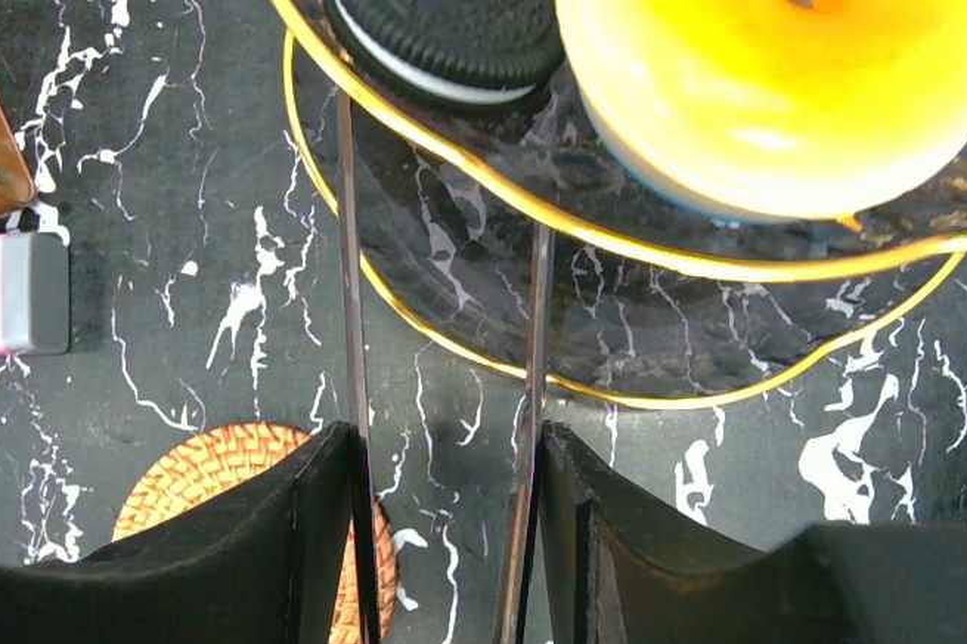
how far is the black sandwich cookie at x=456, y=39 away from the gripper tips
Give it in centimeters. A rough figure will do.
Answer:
8
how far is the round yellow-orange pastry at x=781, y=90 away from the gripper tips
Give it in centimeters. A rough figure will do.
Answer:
10
